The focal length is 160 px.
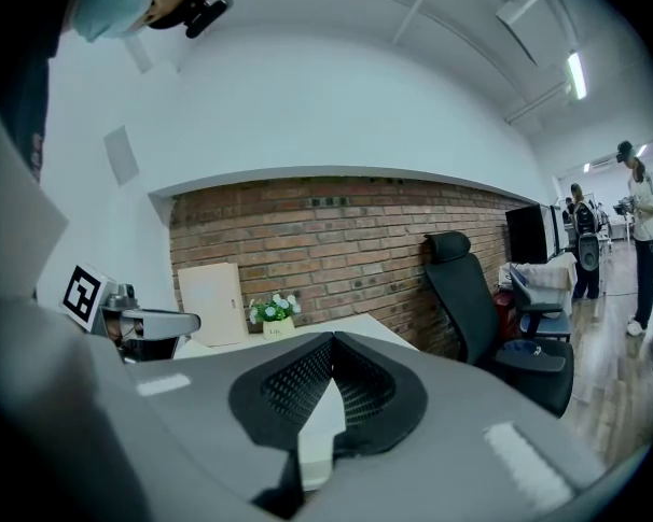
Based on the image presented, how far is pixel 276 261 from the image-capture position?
0.708m

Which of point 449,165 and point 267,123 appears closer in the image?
point 267,123

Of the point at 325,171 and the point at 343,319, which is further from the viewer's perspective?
the point at 343,319

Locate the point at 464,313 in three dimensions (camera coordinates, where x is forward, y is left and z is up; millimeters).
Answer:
(588, -627, -250)

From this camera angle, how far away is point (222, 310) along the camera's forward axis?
56.3 cm

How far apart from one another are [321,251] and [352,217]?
0.228m

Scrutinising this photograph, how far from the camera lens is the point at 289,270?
0.716 m

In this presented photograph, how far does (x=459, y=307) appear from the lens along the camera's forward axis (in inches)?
23.58

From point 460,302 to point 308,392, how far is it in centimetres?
83.5

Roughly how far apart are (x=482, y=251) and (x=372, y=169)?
42.71 inches

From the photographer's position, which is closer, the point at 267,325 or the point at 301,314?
the point at 267,325

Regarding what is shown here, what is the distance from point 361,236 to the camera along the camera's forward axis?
2.557ft

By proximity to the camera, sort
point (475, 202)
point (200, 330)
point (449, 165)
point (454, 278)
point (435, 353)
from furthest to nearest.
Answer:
point (475, 202), point (435, 353), point (449, 165), point (454, 278), point (200, 330)

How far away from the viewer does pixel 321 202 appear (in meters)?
0.749

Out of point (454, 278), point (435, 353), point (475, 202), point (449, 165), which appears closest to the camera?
point (454, 278)

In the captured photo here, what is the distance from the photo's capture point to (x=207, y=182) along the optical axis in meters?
0.557

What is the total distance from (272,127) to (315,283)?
718mm

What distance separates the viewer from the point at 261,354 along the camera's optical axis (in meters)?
0.069

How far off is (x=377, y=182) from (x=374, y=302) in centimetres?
63.9

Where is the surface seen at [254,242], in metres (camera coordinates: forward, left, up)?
(0.693, 0.320, 0.079)

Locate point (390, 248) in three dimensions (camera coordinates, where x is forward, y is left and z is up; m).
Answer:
(0.805, -0.332, 0.066)

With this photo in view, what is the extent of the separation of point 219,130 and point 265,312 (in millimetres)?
788

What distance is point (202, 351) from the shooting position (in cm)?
36.6
